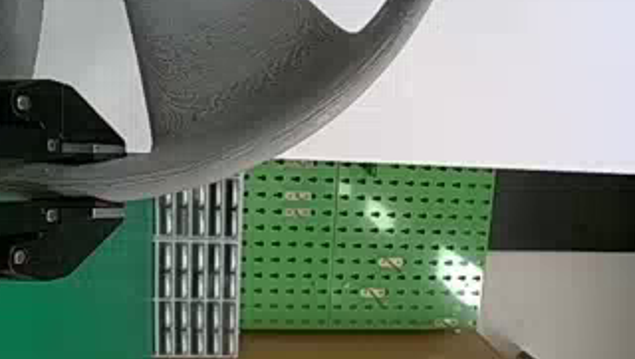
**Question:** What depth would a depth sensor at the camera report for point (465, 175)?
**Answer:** Around 1341 millimetres.

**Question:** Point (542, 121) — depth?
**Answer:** Estimated at 403 millimetres.

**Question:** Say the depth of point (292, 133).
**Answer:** Around 141 millimetres.

